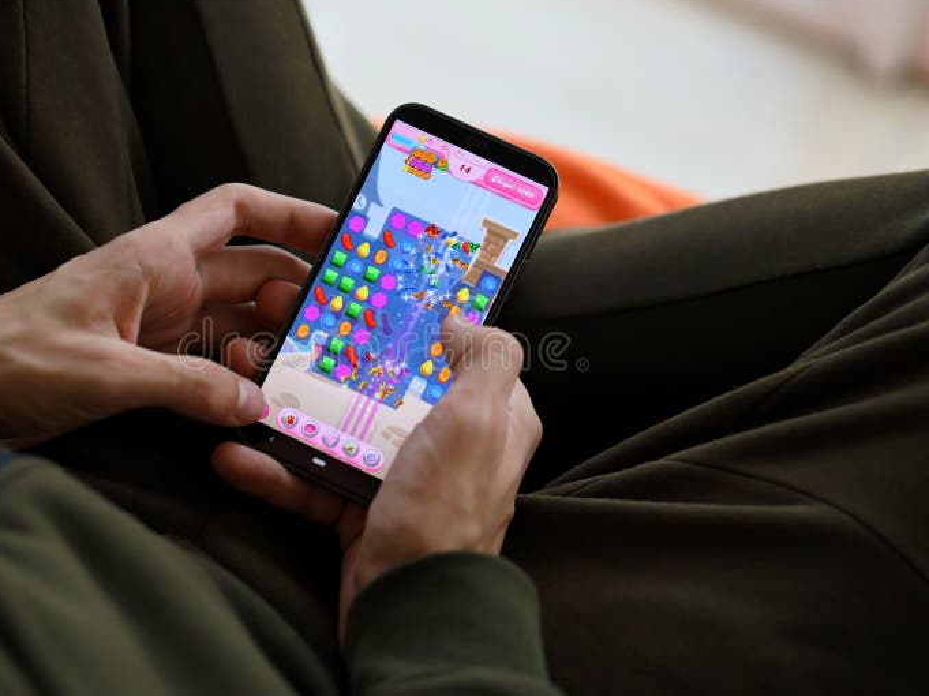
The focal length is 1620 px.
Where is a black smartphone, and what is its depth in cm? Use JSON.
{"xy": [399, 295], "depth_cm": 64.0}
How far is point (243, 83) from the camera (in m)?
0.65
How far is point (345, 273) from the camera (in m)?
0.64
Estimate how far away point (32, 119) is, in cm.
60.5
